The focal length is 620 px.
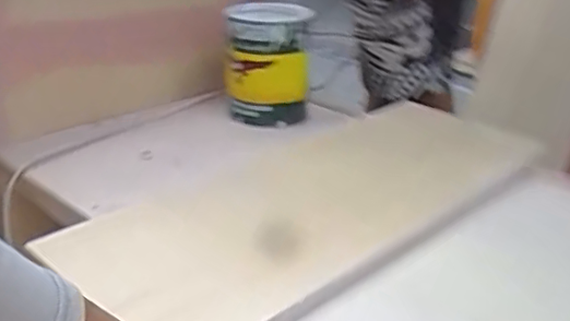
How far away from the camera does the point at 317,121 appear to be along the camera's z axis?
1177mm

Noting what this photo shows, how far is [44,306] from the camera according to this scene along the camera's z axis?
31.1cm

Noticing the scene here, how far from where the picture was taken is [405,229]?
2.817ft

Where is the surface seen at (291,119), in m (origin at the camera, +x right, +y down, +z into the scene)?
(0.012, -0.078, 1.183)

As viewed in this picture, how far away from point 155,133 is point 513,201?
0.593 metres

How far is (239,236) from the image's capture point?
0.870 metres

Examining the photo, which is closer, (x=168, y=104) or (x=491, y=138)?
(x=491, y=138)

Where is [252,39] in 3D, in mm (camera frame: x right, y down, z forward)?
(-56, -213, 1096)

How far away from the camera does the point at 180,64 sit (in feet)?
3.804

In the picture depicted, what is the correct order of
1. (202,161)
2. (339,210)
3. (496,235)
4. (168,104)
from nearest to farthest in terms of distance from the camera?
(496,235) → (339,210) → (202,161) → (168,104)

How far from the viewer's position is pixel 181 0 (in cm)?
114.1

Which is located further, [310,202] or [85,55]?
[85,55]

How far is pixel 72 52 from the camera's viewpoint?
1159mm

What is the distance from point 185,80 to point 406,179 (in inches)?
18.36

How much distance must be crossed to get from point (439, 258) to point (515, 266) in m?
0.094

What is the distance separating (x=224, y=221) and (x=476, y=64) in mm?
2136

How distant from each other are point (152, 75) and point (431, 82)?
0.545 metres

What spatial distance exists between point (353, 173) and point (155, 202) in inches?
11.87

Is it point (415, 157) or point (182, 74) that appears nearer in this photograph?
point (415, 157)

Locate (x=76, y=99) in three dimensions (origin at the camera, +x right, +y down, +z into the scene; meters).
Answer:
(-0.379, -0.110, 1.146)

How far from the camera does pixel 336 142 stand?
1.032m

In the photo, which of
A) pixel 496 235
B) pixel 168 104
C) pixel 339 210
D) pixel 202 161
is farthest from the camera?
pixel 168 104

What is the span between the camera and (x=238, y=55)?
1.123 m
